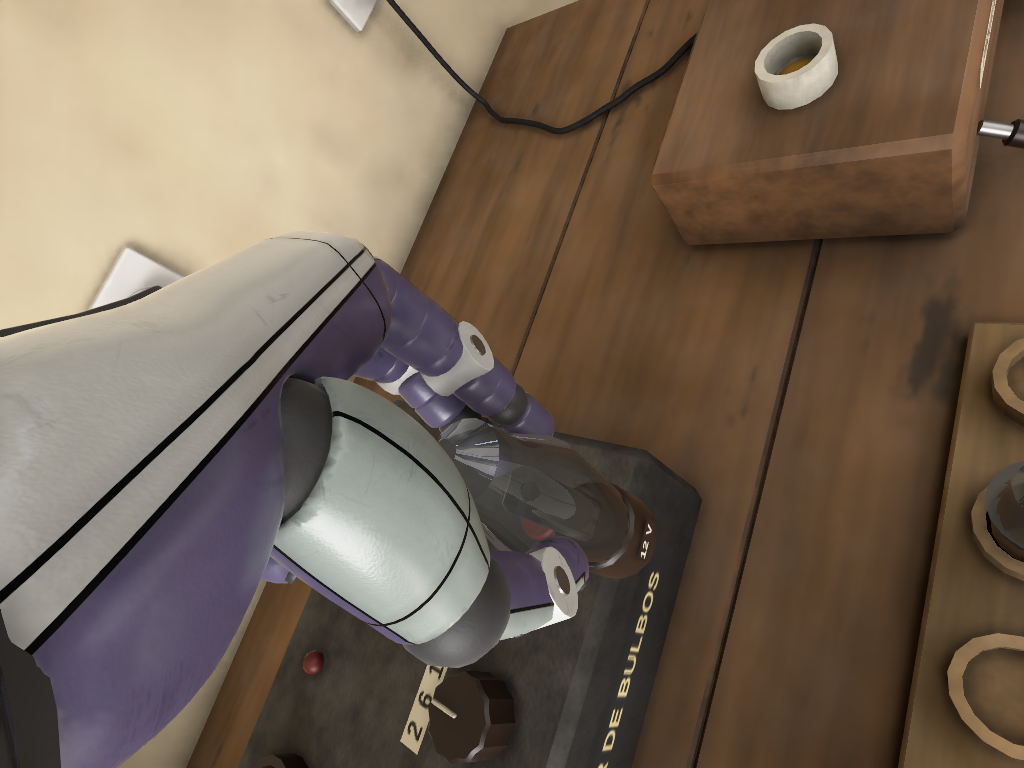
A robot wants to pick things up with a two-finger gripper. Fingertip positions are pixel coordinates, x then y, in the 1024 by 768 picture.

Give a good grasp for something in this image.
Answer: [[743, 100], [858, 48]]

